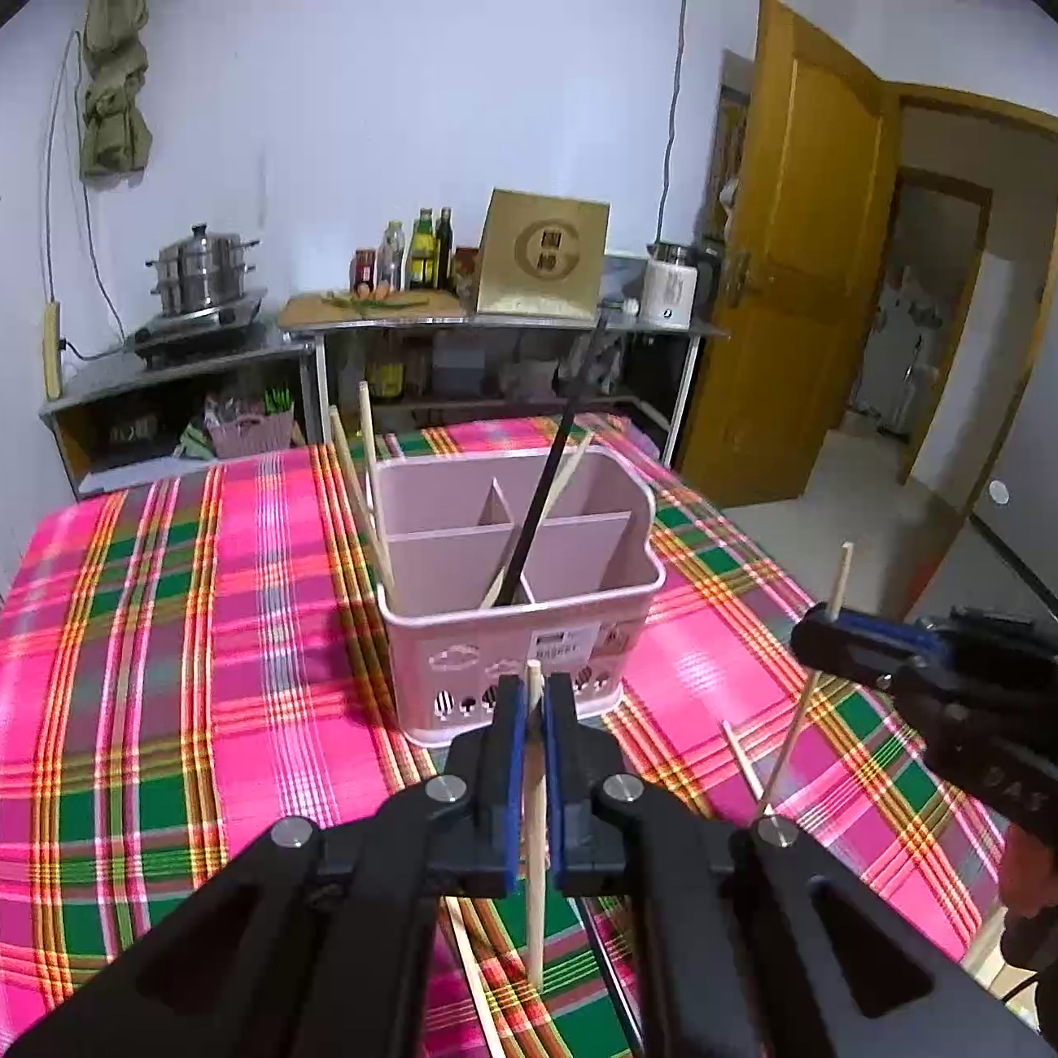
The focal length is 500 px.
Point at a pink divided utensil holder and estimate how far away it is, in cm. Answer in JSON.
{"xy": [454, 512], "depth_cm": 29.8}
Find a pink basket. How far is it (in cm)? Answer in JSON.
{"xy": [255, 435], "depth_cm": 103.4}
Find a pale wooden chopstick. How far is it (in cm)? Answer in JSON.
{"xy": [775, 776], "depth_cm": 21.5}
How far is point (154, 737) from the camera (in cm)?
24.9
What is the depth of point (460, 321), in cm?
103.1
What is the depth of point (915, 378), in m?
2.953
